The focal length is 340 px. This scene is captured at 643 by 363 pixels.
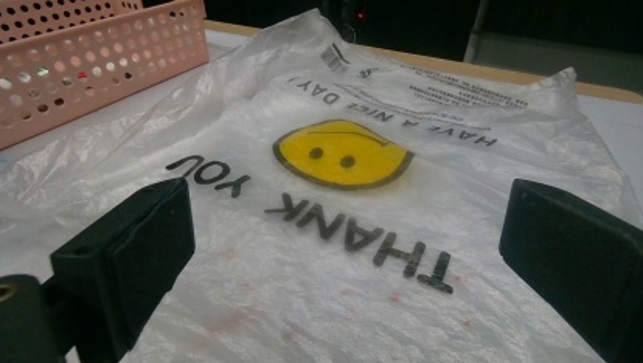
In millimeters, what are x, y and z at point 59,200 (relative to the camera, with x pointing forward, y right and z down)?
(247, -194, 14)

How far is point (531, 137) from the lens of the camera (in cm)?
27.9

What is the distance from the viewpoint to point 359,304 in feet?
0.581

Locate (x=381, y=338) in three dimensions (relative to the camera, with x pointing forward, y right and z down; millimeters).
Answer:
(163, 29, 76)

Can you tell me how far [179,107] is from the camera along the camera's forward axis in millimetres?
321

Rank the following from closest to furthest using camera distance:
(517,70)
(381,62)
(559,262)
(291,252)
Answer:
1. (559,262)
2. (291,252)
3. (381,62)
4. (517,70)

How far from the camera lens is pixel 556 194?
8.0cm

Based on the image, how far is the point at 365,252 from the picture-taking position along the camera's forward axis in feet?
0.667

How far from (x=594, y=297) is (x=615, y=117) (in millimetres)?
348

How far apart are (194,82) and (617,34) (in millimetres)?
1612

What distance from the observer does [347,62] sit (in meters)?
0.401

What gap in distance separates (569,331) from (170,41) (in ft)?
1.477

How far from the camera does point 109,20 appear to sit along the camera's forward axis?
334mm

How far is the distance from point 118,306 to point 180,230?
0.025 metres

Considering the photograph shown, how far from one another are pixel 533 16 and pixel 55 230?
169.2cm

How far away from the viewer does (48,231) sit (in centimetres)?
22.3

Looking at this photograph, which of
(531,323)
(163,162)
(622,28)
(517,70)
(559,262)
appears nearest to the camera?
(559,262)

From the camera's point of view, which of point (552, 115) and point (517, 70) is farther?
point (517, 70)

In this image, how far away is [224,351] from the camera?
0.160 meters

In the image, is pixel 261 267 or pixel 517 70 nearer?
pixel 261 267

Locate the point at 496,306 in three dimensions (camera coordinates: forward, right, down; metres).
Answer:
(0.174, 0.090, 0.065)

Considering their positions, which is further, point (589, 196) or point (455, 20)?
point (455, 20)

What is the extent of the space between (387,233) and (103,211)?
197 millimetres
